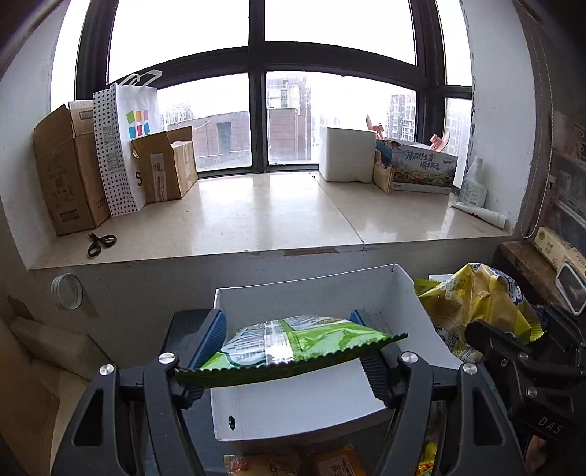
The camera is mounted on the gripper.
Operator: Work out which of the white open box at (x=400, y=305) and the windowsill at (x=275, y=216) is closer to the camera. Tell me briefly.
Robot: The white open box, it seems.
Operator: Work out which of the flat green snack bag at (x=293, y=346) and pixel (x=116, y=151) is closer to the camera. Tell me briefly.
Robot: The flat green snack bag at (x=293, y=346), it seems.
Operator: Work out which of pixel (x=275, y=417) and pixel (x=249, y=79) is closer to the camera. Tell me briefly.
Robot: Pixel (x=275, y=417), it seems.
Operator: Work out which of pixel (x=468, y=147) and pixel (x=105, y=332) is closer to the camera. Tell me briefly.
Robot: Pixel (x=105, y=332), it seems.
